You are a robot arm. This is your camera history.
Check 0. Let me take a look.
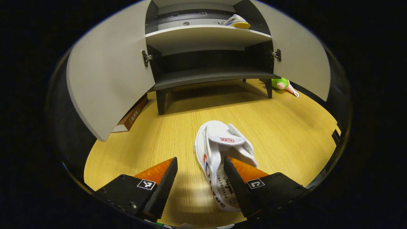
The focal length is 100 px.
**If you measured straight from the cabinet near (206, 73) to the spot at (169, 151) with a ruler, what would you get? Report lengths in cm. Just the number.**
29.5

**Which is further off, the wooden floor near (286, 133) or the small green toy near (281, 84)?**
small green toy

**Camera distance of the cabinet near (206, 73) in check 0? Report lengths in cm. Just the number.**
32.0

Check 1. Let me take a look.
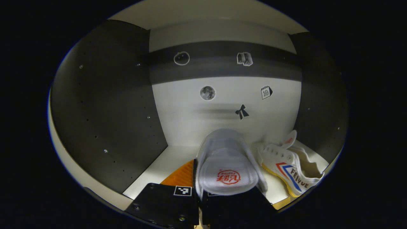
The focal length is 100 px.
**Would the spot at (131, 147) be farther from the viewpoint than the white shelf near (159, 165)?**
No

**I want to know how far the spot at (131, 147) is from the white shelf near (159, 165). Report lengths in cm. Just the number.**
10.2

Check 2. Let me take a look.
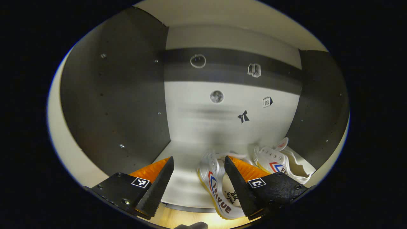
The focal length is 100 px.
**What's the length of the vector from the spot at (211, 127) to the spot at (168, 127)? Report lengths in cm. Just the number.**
15.3

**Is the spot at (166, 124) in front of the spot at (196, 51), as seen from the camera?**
No

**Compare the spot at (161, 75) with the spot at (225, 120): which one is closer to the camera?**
spot at (161, 75)

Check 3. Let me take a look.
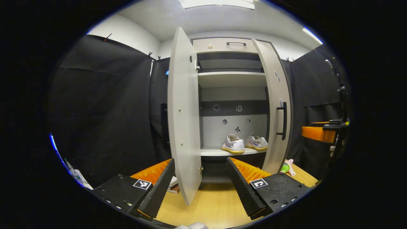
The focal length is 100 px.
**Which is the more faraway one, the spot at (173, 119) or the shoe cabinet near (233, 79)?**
shoe cabinet near (233, 79)

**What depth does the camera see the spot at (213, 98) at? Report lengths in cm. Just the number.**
72.5

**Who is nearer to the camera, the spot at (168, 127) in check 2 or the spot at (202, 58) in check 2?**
spot at (202, 58) in check 2

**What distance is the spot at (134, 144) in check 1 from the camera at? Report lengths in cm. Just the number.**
18.1

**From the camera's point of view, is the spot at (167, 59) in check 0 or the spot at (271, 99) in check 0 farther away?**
spot at (167, 59) in check 0

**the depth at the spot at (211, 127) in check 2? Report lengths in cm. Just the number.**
34.3

